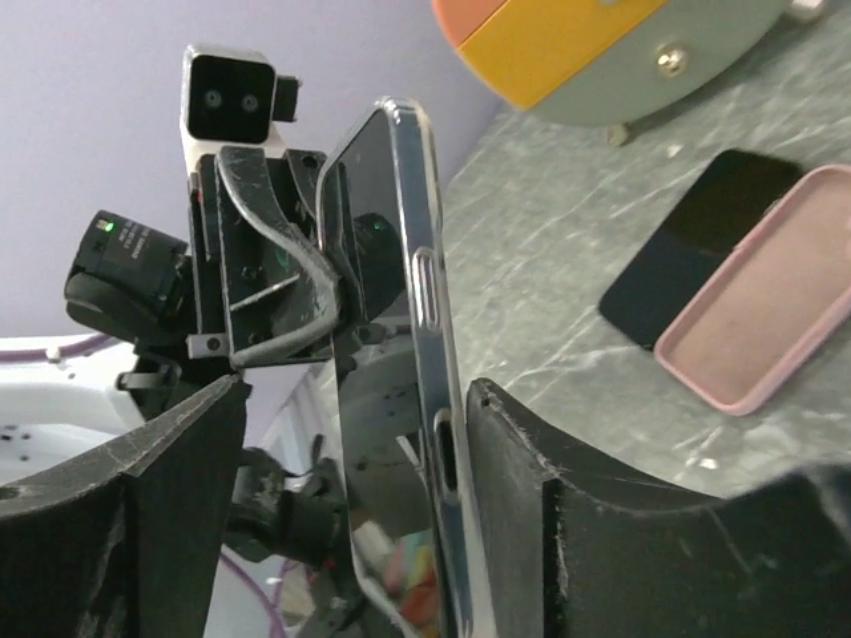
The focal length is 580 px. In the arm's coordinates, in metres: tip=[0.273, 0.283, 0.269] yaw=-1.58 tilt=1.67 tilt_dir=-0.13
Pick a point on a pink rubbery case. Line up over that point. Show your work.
Pink rubbery case: pixel (847, 225)
Where the gripper would land: (392, 407)
Gap right in the picture ≈ 0.121 m
Gap up in the picture ≈ 0.174 m
Picture right, in the arm's axes = (cos(yaw), sin(yaw)) = (cos(-1.58), sin(-1.58)) = (-0.009, -1.000)
Picture up, in the arm's axes = (-sin(yaw), cos(yaw)) = (1.000, -0.009)
Move = gap right * picture right + gap up * picture up = 0.121 * (-0.009, -1.000) + 0.174 * (1.000, -0.009) = (0.173, -0.123) m
Goal = tip + move = (0.273, 0.283) + (0.173, -0.123) = (0.446, 0.160) m
Length of the move = sqrt(0.173^2 + (-0.123)^2) = 0.212 m
Lined up already (within 0.02 m)? 0.212 >= 0.02, so no
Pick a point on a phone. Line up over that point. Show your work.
Phone: pixel (746, 180)
Where the gripper would land: (392, 407)
Gap right in the picture ≈ 0.102 m
Gap up in the picture ≈ 0.248 m
Picture right, in the arm's axes = (cos(yaw), sin(yaw)) = (cos(-1.58), sin(-1.58)) = (-0.009, -1.000)
Picture up, in the arm's axes = (-sin(yaw), cos(yaw)) = (1.000, -0.009)
Move = gap right * picture right + gap up * picture up = 0.102 * (-0.009, -1.000) + 0.248 * (1.000, -0.009) = (0.247, -0.104) m
Goal = tip + move = (0.273, 0.283) + (0.247, -0.104) = (0.520, 0.179) m
Length of the move = sqrt(0.247^2 + (-0.104)^2) = 0.268 m
Lined up already (within 0.02 m)? 0.268 >= 0.02, so no
